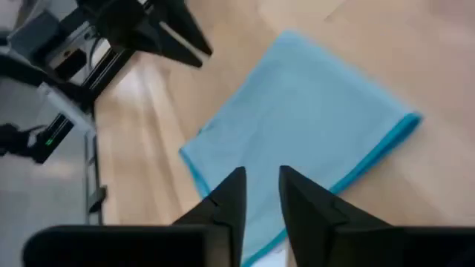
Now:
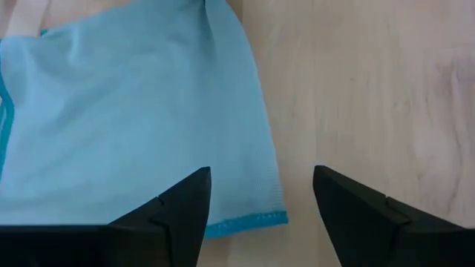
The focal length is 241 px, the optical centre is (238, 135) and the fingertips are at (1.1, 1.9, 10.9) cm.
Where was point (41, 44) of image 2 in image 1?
[203, 137]
